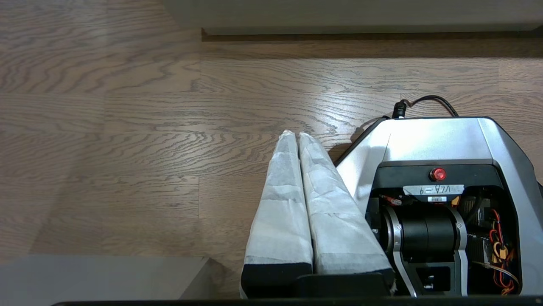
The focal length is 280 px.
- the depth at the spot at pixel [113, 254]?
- Around 849 millimeters.
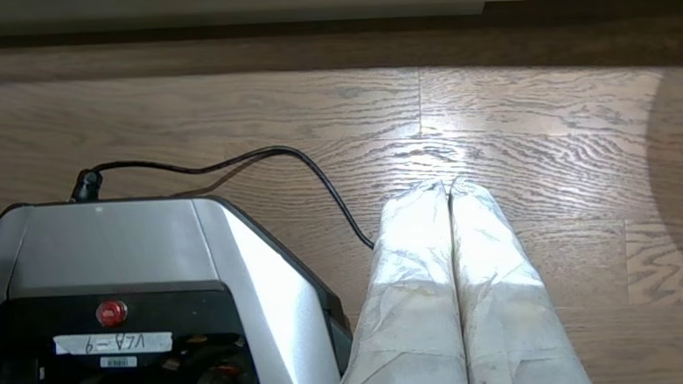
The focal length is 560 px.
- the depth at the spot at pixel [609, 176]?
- Around 812 millimeters.
